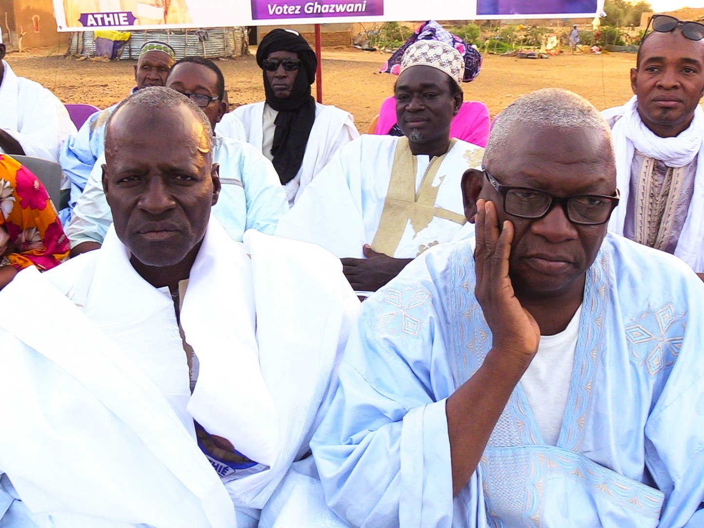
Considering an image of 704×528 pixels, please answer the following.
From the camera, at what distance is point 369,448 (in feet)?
5.54

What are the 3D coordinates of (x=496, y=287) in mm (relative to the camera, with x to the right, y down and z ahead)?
(343, 55, 1659)

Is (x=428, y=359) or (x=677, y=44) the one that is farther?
(x=677, y=44)

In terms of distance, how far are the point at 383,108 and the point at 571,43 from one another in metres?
22.1

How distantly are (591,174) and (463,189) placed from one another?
1.24 feet

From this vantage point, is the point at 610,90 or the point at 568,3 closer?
the point at 568,3

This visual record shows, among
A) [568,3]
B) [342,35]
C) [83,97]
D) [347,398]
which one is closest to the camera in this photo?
[347,398]

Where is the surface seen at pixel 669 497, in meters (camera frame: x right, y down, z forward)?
(0.80, 0.59, 1.76)

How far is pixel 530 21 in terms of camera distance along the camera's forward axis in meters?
5.43

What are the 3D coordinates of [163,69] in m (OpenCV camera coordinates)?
(-1.42, -1.46, 5.30)

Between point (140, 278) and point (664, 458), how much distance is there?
1.51 metres

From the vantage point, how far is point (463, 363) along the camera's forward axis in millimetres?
1850

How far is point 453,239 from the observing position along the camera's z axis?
11.7 ft

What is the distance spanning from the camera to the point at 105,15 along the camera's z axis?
5.93 meters

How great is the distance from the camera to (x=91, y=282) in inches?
81.8

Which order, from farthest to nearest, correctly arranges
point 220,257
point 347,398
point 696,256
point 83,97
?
point 83,97
point 696,256
point 220,257
point 347,398

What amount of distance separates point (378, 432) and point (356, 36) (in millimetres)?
25669

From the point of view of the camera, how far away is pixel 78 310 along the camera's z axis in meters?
1.92

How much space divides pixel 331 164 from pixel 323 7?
2.16 meters

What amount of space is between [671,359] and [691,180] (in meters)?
1.92

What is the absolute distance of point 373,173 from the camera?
12.4 ft

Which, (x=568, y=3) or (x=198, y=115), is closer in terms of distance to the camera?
(x=198, y=115)

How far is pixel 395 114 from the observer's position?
188 inches
